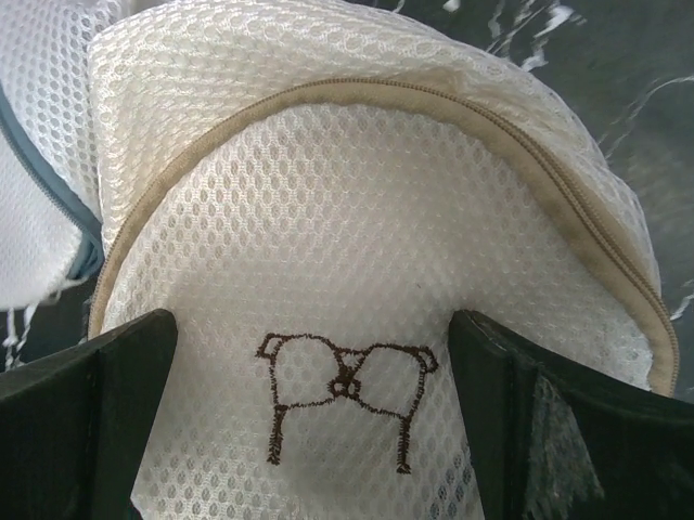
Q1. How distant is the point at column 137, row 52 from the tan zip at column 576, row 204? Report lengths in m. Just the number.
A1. 0.123

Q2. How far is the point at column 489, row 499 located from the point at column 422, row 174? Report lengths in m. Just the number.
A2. 0.084

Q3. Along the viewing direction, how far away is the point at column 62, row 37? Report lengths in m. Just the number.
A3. 0.167

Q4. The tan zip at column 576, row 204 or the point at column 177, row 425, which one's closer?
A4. tan zip at column 576, row 204

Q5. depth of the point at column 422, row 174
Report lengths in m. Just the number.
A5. 0.127

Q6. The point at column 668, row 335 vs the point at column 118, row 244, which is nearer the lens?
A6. point at column 668, row 335

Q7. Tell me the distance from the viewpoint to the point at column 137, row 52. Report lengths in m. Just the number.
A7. 0.131

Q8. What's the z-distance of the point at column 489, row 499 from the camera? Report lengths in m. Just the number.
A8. 0.115

